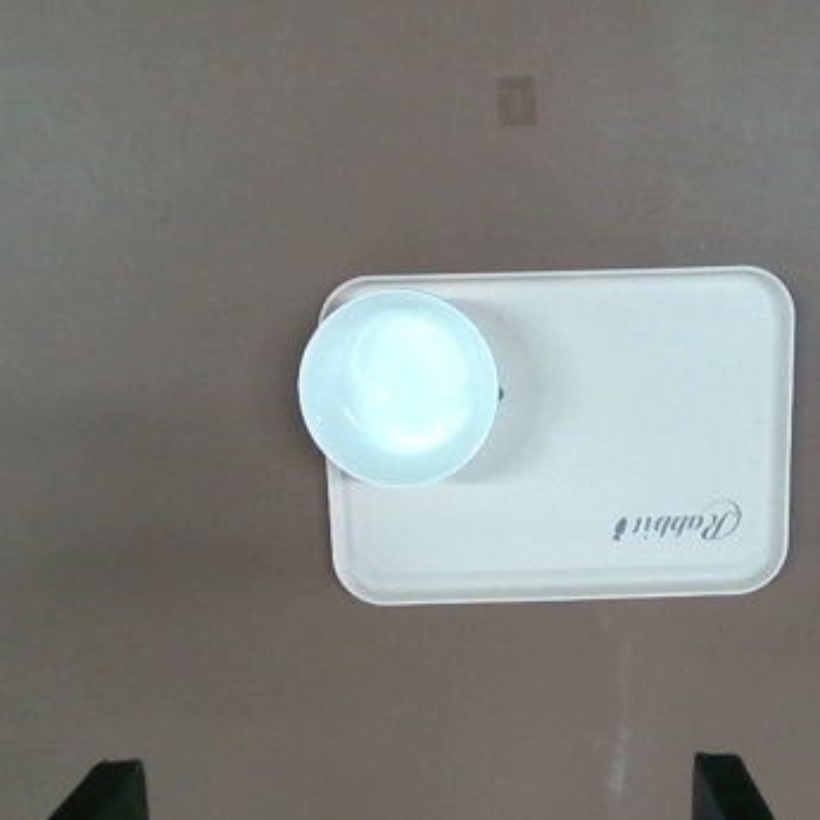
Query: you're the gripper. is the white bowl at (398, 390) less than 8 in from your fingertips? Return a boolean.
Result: false
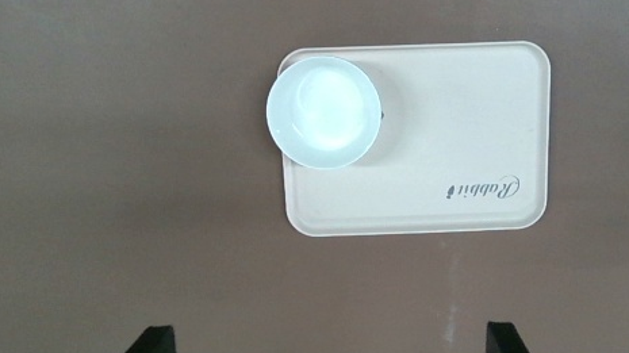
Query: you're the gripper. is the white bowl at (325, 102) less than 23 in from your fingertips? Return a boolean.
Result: true
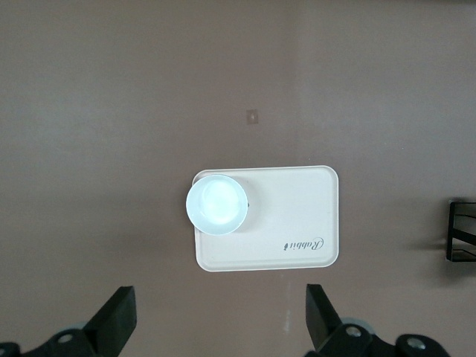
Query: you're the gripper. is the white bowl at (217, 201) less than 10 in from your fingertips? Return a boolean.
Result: false
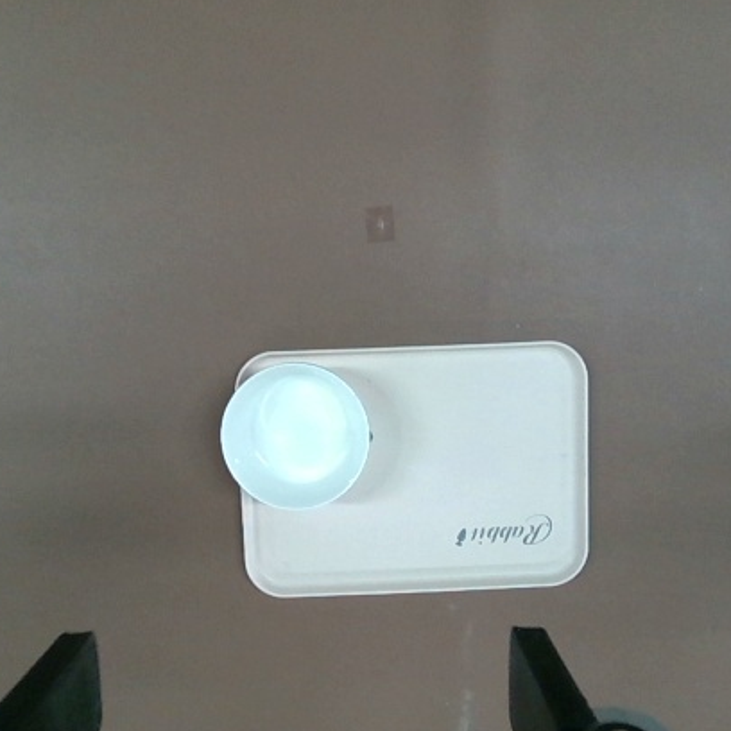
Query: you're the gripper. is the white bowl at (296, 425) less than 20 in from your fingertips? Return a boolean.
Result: true
